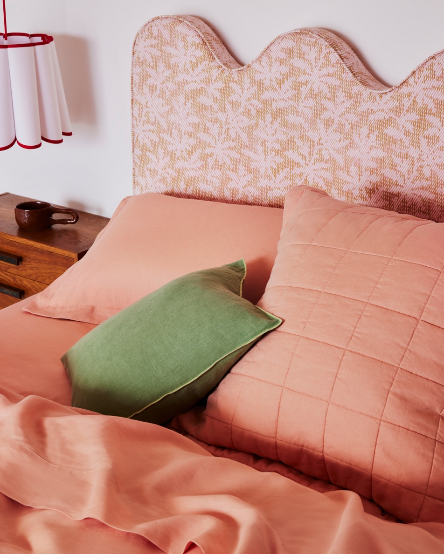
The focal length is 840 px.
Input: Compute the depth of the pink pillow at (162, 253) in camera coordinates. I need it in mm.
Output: 1721 mm
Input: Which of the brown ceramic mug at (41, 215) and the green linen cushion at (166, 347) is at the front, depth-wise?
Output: the green linen cushion
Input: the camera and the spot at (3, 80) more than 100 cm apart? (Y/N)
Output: Y
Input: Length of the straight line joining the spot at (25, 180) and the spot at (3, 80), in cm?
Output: 49.9 cm
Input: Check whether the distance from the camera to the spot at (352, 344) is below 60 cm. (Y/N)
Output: N
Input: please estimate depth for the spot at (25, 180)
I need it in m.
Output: 2.488 m
